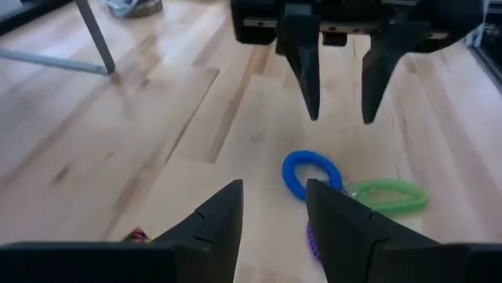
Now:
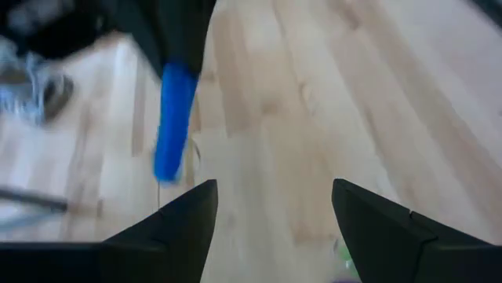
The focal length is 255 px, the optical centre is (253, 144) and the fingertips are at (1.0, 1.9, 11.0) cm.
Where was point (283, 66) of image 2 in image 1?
[346, 69]
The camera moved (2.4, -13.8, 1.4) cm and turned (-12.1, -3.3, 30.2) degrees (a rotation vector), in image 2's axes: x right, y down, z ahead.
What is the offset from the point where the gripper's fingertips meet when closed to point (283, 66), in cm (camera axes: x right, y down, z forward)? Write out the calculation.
In image 1: (346, 69)
Lens distortion: small
Without the rotation = (346, 69) rotated by (12.1, 3.3, -30.2) degrees = (301, -42)
Shift in y = -42 − 66 = -108 px
Pixels from centre = -42 − 144 = -186 px
Depth = (focal length × move down − pixels from centre × move ahead) / shift = (255 × (-13.8) − (-186) × 1.4) / (-108) = (-3519 − (-260.4)) / (-108) = -3258.6 / (-108) = 30.2 cm
Right of the camera = (x − centre x) × depth / focal length = (283 − 253) × 30.2 / 255 = 3.6 cm
Down from the camera = (y − centre y) × depth / focal length = (66 − 144) × 30.2 / 255 = -9.2 cm
From the fingertips = (right, down, depth) − fingertips = (3.6, -9.2, 30.2) − (1.0, 1.9, 11.0) = (2.6, -11.1, 19.2) cm
Would closing now pinch that exact spot? no
